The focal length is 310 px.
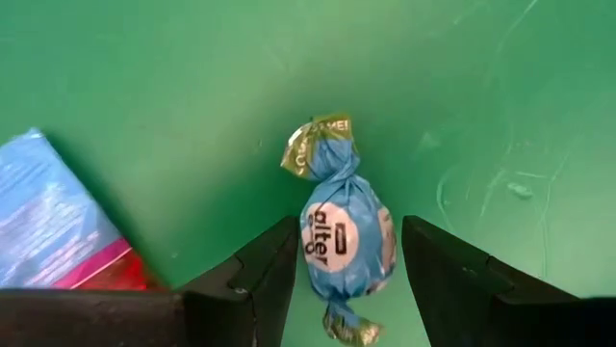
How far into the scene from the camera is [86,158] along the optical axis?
0.105 meters

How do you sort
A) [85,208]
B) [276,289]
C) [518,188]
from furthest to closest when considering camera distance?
[518,188]
[85,208]
[276,289]

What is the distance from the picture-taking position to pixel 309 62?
0.352 feet

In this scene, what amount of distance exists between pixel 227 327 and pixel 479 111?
0.367 ft

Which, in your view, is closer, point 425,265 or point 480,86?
point 425,265

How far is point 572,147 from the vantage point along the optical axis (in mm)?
121

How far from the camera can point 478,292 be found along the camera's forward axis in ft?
0.202

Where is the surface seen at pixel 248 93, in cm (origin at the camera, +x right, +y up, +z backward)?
(-2.1, 2.9, -10.7)

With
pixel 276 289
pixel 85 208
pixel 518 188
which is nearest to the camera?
pixel 276 289

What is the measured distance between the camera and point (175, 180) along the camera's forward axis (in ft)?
0.356

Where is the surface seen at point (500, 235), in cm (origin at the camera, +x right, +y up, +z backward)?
(7.5, -2.4, -12.3)

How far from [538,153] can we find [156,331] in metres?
0.138

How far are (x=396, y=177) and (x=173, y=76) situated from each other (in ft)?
0.281

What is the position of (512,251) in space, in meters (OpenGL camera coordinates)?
(0.081, -0.030, -0.125)

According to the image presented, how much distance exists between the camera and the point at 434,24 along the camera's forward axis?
109 mm

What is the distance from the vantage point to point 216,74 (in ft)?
0.345

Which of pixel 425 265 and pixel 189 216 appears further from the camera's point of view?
pixel 189 216

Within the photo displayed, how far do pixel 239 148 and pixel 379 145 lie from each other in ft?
0.165

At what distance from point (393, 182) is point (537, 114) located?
62 millimetres

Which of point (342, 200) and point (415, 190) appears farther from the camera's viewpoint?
point (415, 190)

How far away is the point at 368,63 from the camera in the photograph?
0.109 meters

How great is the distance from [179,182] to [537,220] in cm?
13.9

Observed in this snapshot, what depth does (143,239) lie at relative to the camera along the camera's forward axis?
0.110 m
